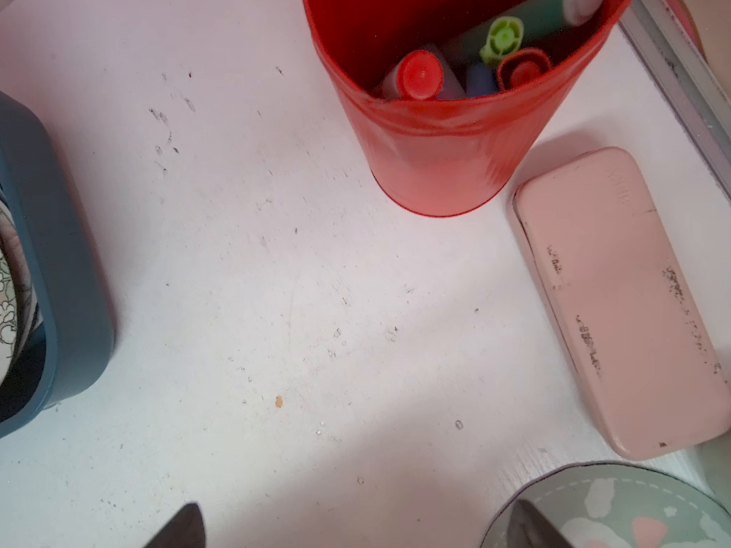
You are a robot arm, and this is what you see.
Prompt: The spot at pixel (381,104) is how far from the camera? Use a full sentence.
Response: In this image, the depth of the spot at pixel (381,104) is roughly 13.7 cm.

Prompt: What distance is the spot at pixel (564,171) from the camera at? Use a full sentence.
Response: Relative to the camera, the spot at pixel (564,171) sits at a depth of 24.6 cm.

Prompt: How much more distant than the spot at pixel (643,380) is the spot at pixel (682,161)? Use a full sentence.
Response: Relative to the camera, the spot at pixel (682,161) is deeper than the spot at pixel (643,380) by 3.6 cm.

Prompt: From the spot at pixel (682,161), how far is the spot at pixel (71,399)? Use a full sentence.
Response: From the spot at pixel (682,161) to the spot at pixel (71,399) it is 46.6 cm.

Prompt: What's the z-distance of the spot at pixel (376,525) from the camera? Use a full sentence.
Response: The image puts the spot at pixel (376,525) at a depth of 27.3 cm.

